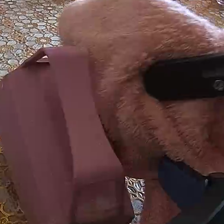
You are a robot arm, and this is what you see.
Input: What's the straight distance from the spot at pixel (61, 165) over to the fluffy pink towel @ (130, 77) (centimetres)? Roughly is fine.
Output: around 5 cm
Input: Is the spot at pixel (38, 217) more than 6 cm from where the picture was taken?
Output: yep
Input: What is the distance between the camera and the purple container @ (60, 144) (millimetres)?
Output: around 134 mm
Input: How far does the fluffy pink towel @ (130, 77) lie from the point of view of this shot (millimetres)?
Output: around 142 mm
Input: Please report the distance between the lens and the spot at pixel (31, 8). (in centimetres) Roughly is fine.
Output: around 41 cm
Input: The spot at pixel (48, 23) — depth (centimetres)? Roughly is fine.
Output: around 38 cm
